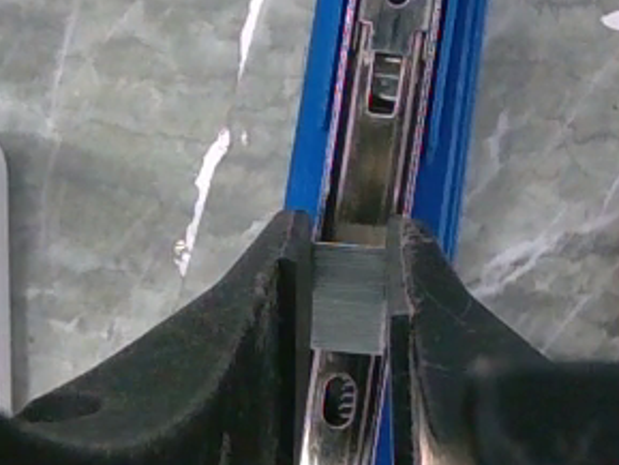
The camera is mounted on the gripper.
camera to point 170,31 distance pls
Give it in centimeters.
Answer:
18.8 centimeters
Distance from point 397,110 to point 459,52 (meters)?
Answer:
0.017 meters
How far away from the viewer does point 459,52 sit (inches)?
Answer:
6.3 inches
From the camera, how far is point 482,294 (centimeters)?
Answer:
18.7 centimeters
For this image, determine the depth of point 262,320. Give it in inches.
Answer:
4.1 inches
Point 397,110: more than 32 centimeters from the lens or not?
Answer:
no
